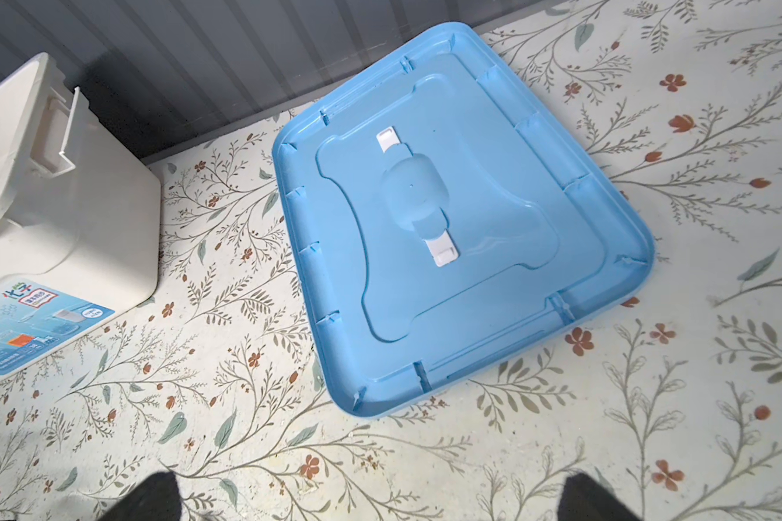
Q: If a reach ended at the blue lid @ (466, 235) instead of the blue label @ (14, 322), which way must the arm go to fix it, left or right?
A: Left.
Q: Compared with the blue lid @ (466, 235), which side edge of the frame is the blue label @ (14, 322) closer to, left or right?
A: Left.
